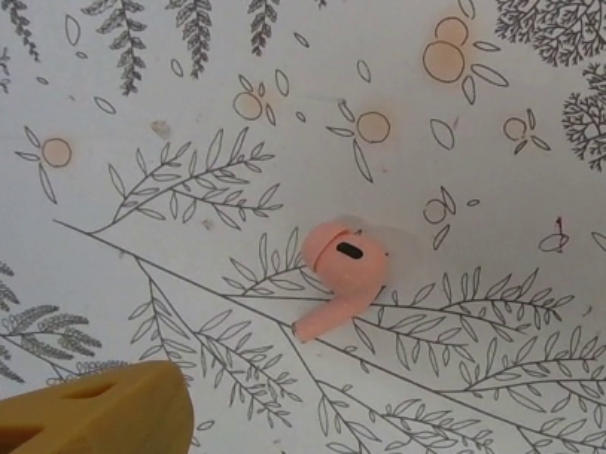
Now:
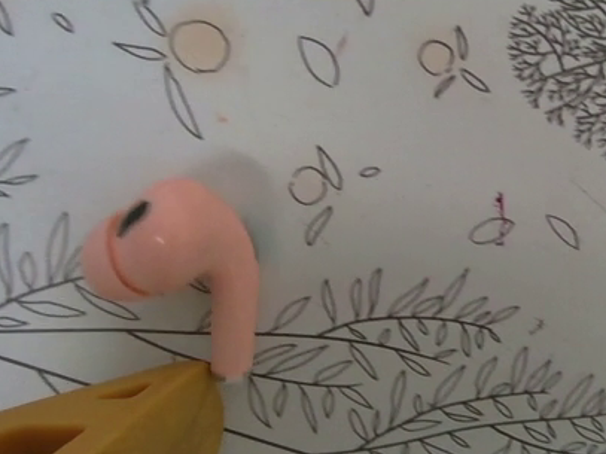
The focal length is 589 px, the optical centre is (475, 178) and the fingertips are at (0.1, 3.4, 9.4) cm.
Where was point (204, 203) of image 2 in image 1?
[373, 223]
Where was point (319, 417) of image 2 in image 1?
[440, 365]
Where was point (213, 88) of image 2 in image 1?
[380, 152]
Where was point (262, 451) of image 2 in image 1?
[403, 385]
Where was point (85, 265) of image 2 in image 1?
[306, 259]
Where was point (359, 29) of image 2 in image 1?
[466, 113]
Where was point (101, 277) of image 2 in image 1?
[315, 266]
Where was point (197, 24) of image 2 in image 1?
[372, 114]
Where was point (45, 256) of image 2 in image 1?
[285, 252]
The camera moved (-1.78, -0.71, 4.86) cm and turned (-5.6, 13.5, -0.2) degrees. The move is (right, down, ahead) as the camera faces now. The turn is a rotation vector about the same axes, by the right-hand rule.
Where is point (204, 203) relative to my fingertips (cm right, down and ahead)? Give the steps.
In image 1: (373, 223)
Lens distortion: small
Without the rotation = (373, 223) rotated by (5.6, -13.5, 0.2) degrees = (221, 166)
Parallax in y = 166 - 203 = -37 px
Pixels from centre = 166 - 178 = -12 px
Depth = (focal length * move down - pixels from centre * move ahead) / parallax = (589 * (-0.71) - (-12) * 4.86) / (-37) = (-418.19 - (-58.32)) / (-37) = -359.87 / (-37) = 9.7 cm
Right of the camera = (x - centre x) * depth / focal length = (204 - 475) * 9.7 / 589 = -4.5 cm
Down from the camera = (y - centre y) * depth / focal length = (203 - 178) * 9.7 / 589 = 0.4 cm
Offset = (right, down, depth) - fingertips = (-4.5, 0.4, 9.7) - (0.1, 3.4, 9.4) = (-4.6, -3.0, 0.3) cm
Between the fingers? no
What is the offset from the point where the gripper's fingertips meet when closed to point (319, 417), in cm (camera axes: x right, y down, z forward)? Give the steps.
In image 1: (440, 365)
Lens distortion: small
Without the rotation = (440, 365) rotated by (5.6, -13.5, 0.2) degrees = (298, 309)
Parallax in y = 309 - 417 = -108 px
Pixels from centre = 309 - 178 = 131 px
Depth = (focal length * move down - pixels from centre * move ahead) / parallax = (589 * (-0.71) - 131 * 4.86) / (-108) = (-418.19 - 636.66) / (-108) = -1054.85 / (-108) = 9.8 cm
Right of the camera = (x - centre x) * depth / focal length = (319 - 475) * 9.8 / 589 = -2.6 cm
Down from the camera = (y - centre y) * depth / focal length = (417 - 178) * 9.8 / 589 = 4.0 cm
Offset = (right, down, depth) - fingertips = (-2.6, 4.0, 9.8) - (0.1, 3.4, 9.4) = (-2.7, 0.6, 0.4) cm
Between the fingers? maybe
